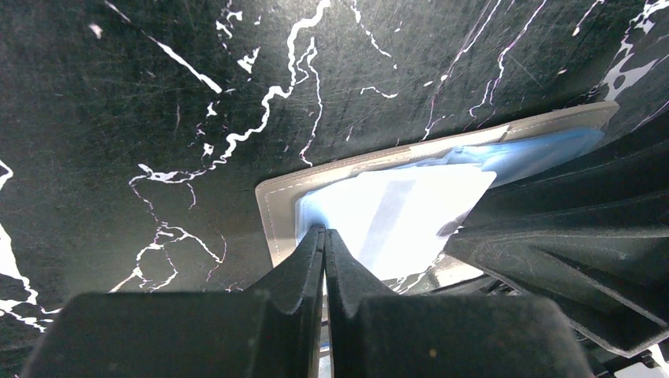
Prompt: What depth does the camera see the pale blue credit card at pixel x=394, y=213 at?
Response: 153 millimetres.

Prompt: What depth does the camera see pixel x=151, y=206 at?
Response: 107 millimetres.

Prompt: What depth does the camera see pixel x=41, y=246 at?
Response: 104 millimetres.

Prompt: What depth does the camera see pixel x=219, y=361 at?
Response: 29 millimetres.

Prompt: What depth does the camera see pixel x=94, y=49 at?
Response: 66 millimetres.

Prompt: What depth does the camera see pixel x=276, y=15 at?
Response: 73 millimetres.

